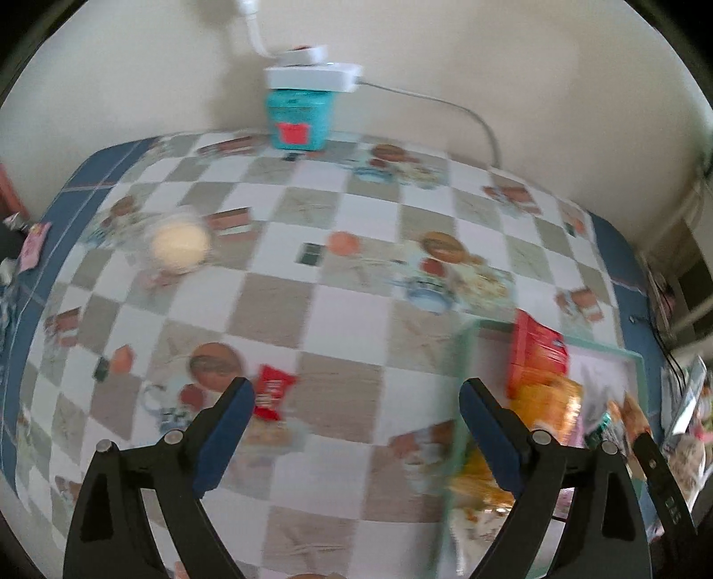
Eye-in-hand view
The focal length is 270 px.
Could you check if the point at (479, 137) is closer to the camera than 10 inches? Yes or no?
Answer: no
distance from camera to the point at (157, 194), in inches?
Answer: around 11.0 inches
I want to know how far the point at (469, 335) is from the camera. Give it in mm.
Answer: around 203 millimeters
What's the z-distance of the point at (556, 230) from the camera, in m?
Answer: around 0.319 meters
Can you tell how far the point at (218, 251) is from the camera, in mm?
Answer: around 246 millimeters
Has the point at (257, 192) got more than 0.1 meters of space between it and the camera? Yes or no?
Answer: yes
